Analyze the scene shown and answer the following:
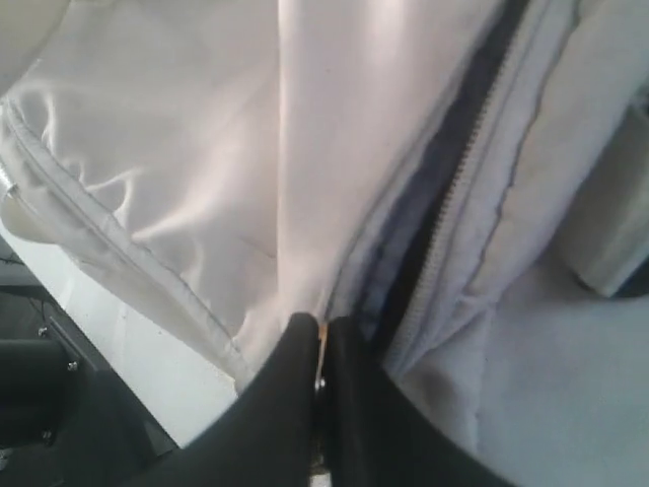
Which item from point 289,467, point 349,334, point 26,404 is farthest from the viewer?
point 26,404

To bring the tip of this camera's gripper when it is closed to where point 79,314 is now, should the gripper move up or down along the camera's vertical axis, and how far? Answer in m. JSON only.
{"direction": "down", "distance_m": 0.059}

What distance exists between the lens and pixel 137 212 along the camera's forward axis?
0.217 metres

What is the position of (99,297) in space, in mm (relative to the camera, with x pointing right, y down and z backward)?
(-218, 74, -492)

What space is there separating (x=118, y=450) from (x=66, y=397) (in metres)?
0.069

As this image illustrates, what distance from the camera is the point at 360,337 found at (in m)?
0.105

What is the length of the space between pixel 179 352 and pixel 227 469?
14.67 inches

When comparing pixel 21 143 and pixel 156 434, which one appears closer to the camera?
pixel 21 143

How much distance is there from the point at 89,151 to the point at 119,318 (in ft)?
0.874

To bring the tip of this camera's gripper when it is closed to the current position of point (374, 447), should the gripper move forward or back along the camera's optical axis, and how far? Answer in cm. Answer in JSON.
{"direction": "back", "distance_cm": 5.3}

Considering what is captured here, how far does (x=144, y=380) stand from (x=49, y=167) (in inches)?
9.64

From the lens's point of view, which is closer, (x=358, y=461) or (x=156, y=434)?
(x=358, y=461)

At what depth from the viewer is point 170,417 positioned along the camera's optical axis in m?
0.398

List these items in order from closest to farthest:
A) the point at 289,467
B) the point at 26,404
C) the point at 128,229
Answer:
the point at 289,467 → the point at 128,229 → the point at 26,404

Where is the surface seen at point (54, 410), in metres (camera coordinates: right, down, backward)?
(-0.236, 0.165, -0.443)

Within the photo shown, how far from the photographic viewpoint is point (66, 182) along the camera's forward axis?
23.6 centimetres

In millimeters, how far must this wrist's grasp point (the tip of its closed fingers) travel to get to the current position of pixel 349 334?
18

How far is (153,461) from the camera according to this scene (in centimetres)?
43.8

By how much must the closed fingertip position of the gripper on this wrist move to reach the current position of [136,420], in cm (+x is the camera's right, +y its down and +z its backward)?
(-16.2, 14.1, -31.9)

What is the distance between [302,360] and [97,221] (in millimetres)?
161

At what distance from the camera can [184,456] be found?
64 millimetres

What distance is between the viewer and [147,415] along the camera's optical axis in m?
0.436

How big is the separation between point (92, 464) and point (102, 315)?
130 mm

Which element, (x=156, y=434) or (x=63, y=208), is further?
(x=156, y=434)

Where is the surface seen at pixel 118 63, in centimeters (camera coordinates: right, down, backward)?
(-11.1, -8.6, -27.3)

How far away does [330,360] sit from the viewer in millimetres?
99

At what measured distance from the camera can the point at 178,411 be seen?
394 millimetres
